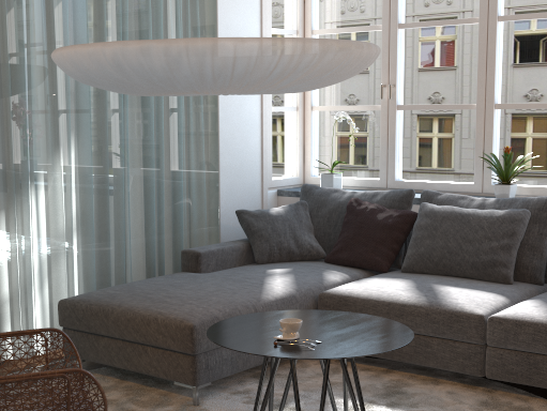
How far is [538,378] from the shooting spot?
4.38 m

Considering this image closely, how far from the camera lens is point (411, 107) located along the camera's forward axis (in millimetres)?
6388

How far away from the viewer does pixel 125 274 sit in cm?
555

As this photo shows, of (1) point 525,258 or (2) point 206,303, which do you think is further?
(1) point 525,258

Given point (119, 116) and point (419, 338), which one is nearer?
point (419, 338)

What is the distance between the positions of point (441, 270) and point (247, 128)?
69.5 inches

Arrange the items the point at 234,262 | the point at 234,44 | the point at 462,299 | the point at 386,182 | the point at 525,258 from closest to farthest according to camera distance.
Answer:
the point at 234,44 < the point at 462,299 < the point at 525,258 < the point at 234,262 < the point at 386,182

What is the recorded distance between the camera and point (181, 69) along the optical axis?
370cm

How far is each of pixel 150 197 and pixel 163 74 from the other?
203 cm

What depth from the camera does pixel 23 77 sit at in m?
4.88

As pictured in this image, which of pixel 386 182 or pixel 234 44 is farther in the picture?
pixel 386 182

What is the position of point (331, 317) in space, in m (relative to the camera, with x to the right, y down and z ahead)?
(0.25, 0.49, 4.16)

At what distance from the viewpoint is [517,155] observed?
206 ft

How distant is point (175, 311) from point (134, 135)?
1.44 meters

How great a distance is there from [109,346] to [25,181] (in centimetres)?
99

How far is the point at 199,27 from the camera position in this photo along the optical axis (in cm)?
595

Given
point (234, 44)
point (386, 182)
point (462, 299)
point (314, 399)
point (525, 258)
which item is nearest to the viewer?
point (234, 44)

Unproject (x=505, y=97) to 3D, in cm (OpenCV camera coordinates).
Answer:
(1504, -694, 6324)

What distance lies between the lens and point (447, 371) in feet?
16.3

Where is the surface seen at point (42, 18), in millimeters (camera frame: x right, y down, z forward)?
(-1214, -979, 4964)

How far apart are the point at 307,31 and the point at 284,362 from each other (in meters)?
2.68

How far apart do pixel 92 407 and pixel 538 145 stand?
61.1 meters

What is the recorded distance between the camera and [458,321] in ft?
15.1
